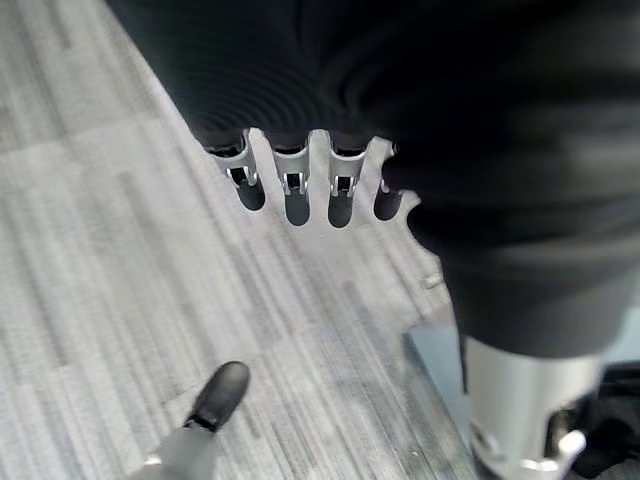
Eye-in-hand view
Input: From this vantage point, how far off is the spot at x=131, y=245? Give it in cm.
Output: Roughly 57.8 cm
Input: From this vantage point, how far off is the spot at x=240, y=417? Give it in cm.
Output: Roughly 56.0 cm
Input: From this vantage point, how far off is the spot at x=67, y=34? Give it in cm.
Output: Roughly 62.1 cm
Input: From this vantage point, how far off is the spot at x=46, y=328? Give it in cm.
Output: Roughly 52.8 cm
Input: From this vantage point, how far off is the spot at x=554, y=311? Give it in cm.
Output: Roughly 6.1 cm
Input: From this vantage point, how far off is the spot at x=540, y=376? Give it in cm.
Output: Roughly 7.1 cm
